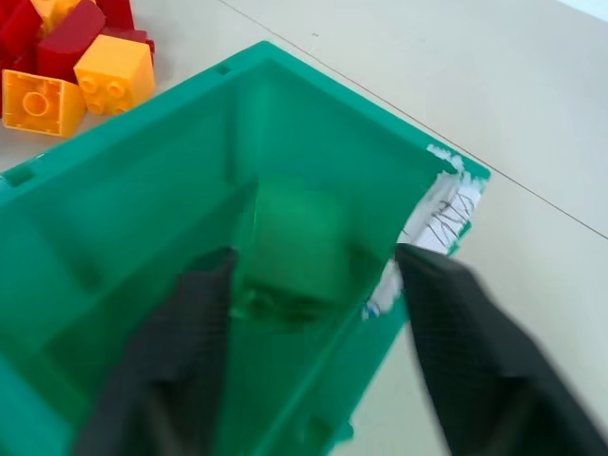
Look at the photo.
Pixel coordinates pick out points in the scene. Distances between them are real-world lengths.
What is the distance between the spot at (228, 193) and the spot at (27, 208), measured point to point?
Roughly 0.106 m

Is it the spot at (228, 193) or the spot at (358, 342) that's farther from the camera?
The spot at (228, 193)

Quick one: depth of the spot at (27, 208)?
Roughly 0.123 m

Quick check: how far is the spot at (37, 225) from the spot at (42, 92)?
Roughly 0.120 m

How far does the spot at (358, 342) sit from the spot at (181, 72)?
Roughly 0.243 m

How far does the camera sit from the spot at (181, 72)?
Roughly 0.277 m

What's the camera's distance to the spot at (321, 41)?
Roughly 0.344 m

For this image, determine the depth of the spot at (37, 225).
Roughly 0.129 m

